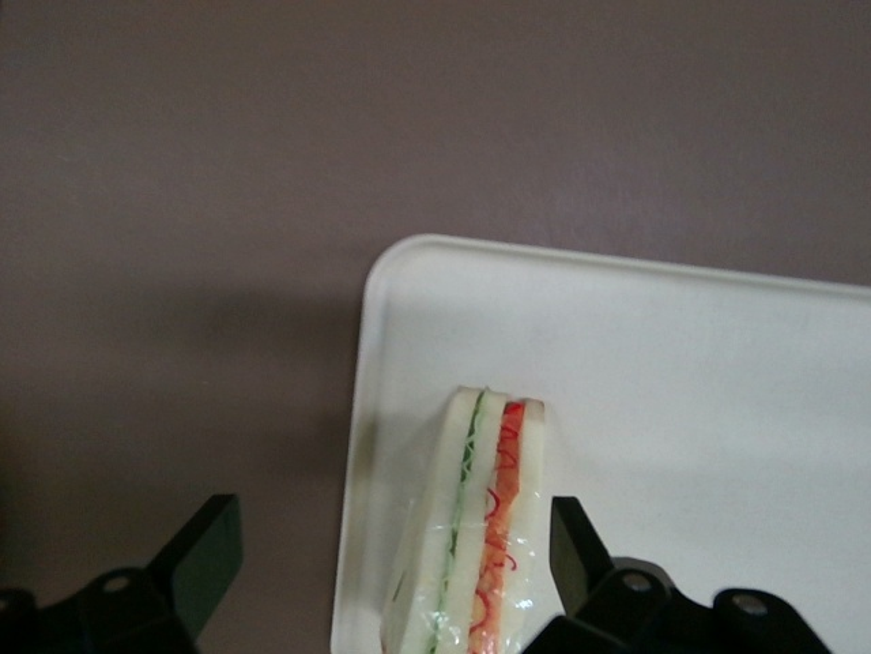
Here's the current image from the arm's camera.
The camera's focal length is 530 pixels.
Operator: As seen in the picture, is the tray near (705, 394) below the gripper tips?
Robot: No.
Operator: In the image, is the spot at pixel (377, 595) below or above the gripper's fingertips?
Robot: Below.
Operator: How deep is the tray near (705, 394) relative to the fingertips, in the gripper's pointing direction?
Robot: 12.3 cm forward.
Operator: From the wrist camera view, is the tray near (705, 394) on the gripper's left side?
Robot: no
